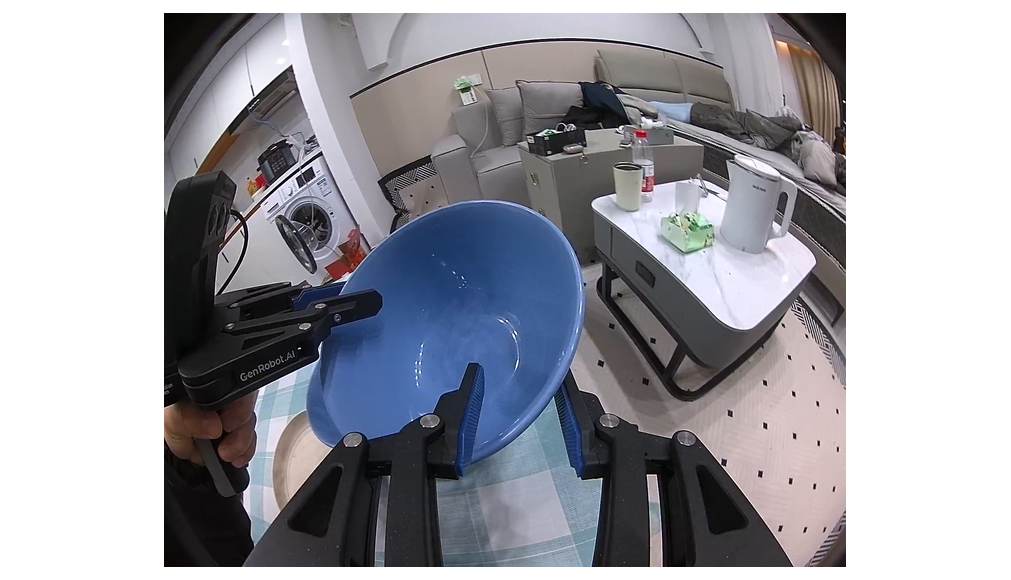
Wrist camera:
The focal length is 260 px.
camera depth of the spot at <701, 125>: 1.14 m
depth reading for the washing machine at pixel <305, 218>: 1.22 m
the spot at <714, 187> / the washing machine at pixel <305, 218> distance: 2.23 m
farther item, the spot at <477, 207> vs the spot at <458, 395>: The spot at <477, 207>
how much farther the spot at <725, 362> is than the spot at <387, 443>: 0.36 m
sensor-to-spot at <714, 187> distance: 0.72 m
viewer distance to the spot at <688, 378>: 0.64 m
